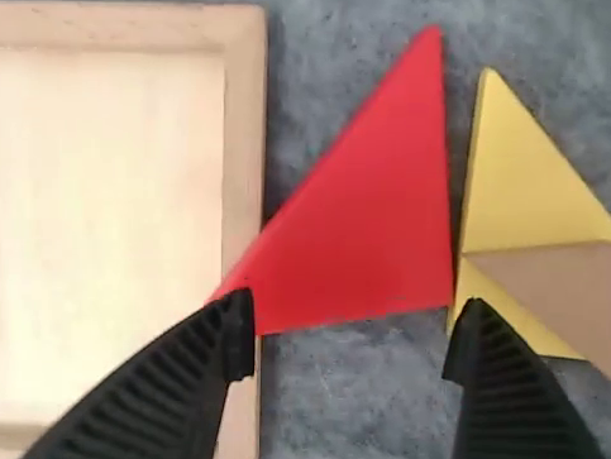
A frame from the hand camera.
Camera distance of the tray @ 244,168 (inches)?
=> Roughly 5.7 in.
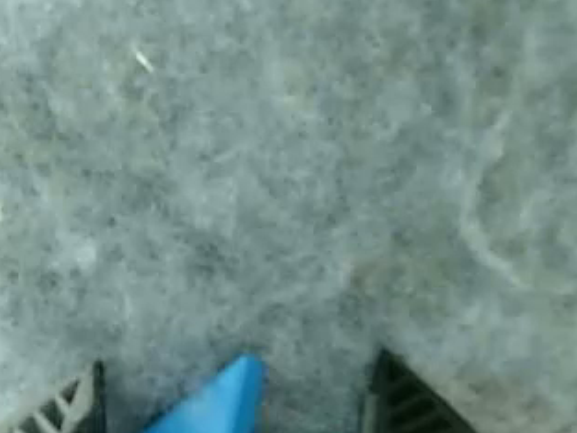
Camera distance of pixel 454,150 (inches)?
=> Roughly 4.4 in.
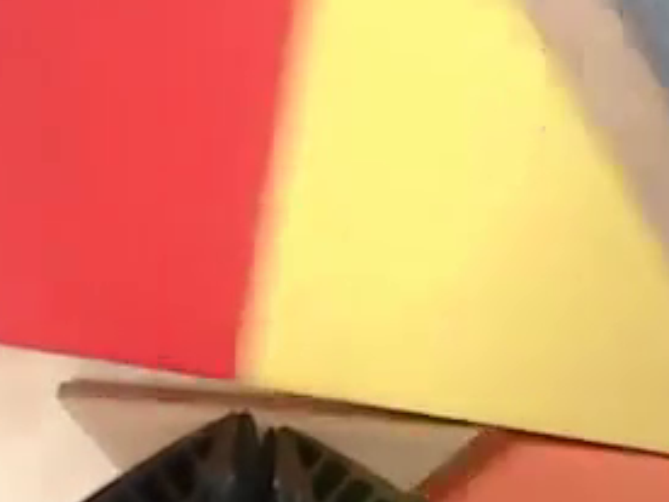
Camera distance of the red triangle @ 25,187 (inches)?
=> Roughly 4.8 in.
